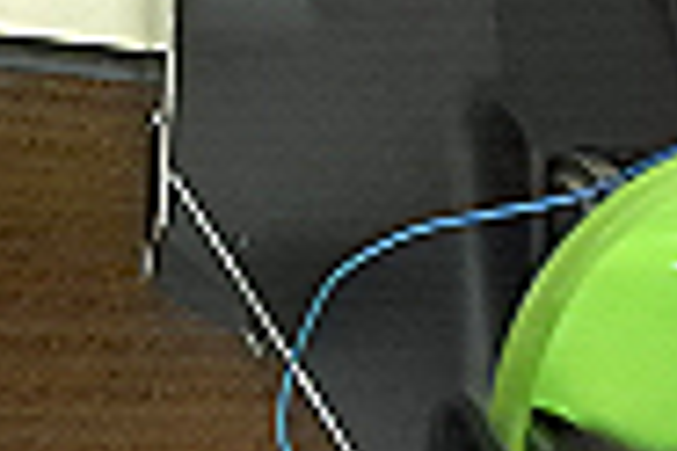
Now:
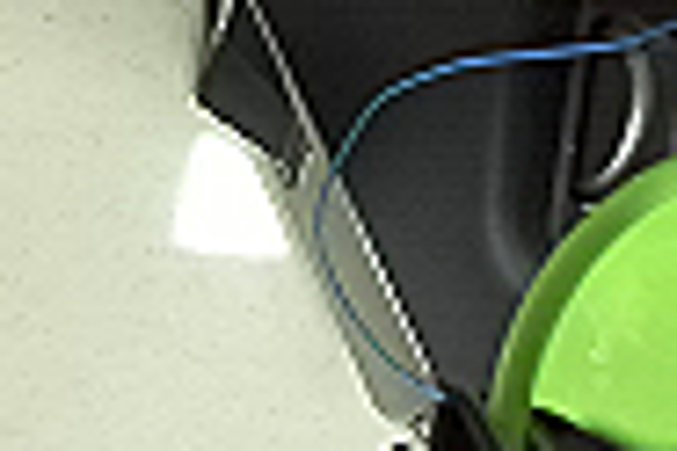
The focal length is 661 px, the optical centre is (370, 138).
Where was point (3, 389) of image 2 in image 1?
out of view
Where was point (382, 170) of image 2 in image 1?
[348, 363]
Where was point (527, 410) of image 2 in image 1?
on the gripper
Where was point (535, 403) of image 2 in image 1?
on the gripper
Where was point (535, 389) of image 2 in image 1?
on the gripper
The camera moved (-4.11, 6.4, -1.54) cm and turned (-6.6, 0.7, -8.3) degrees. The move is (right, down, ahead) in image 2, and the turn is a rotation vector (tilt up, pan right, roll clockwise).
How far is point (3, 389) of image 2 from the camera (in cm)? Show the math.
In image 1: out of view, so can't triangulate
Estimated depth ≈ 69.8 cm
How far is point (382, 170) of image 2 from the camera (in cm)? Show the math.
In image 1: (348, 363)
Lens distortion: small
Without the rotation = (348, 363) rotated by (6.6, -0.7, 8.3) degrees = (315, 275)
Shift in y = 275 − 170 = 105 px
Pixels from centre = 275 − 138 = 137 px
Depth = (focal length × move down − pixels from centre × move ahead) / shift = (661 × 6.4 − 137 × (-1.54)) / 105 = (4230.4 − (-210.98)) / 105 = 4441.38 / 105 = 42.3 cm
